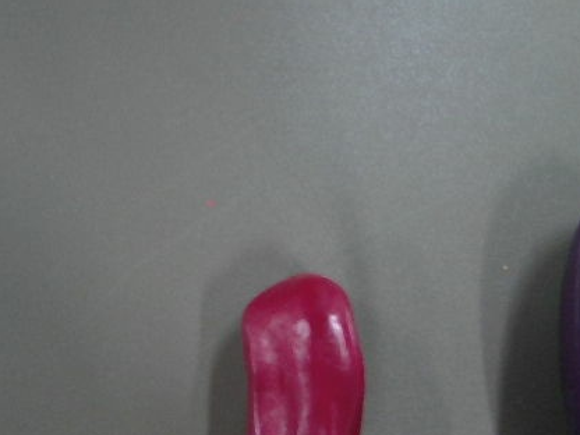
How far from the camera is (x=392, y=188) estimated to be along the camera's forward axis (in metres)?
0.178

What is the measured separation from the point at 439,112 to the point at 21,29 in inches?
4.54

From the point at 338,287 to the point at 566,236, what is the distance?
0.071 m

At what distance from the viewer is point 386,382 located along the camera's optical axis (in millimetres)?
167

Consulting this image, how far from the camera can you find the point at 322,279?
15.3 cm

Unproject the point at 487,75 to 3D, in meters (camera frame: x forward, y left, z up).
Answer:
(0.188, -0.055, 0.039)

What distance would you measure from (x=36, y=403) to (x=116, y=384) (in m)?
0.020

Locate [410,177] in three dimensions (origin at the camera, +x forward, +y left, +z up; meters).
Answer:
(0.179, -0.032, 0.011)

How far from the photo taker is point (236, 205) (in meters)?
0.171

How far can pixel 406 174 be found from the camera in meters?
0.179

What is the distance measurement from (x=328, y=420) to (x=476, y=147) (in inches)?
3.47

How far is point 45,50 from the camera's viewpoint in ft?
0.560

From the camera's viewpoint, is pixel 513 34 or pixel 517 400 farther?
pixel 513 34

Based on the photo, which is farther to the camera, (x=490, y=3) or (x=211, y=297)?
(x=490, y=3)

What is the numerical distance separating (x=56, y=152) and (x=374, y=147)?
85mm

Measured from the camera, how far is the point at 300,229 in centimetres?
17.2

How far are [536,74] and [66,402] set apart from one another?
0.155m

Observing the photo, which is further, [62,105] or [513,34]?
[513,34]

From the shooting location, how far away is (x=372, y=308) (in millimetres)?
170

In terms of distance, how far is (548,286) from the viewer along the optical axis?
17.9 cm

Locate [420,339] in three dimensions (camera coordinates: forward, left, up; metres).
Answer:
(0.171, -0.034, -0.032)
